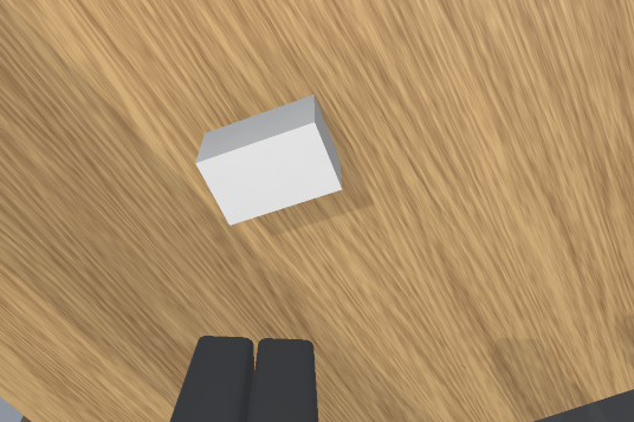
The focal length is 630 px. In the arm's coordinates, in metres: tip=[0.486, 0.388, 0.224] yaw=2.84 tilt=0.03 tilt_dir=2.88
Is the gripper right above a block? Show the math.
Block: pixel (270, 161)
Where the gripper would land: (286, 48)
Offset right in the picture ~ -0.006 m
Offset up in the picture ~ -0.038 m
Picture right, in the arm's axes = (cos(yaw), sin(yaw)) = (cos(2.84), sin(2.84)) = (-0.955, 0.297)
Picture up, in the arm's axes = (-sin(yaw), cos(yaw)) = (-0.297, -0.955)
Move = offset right * picture right + offset up * picture up = -0.006 * (-0.955, 0.297) + (-0.038) * (-0.297, -0.955) = (0.017, 0.035) m
New position = tip + move = (0.486, 0.388) + (0.017, 0.035) = (0.503, 0.423) m
Distance to move = sqrt(0.017**2 + 0.035**2) = 0.039 m
Lined up (within 0.02 m)? 0.039 >= 0.02, so no
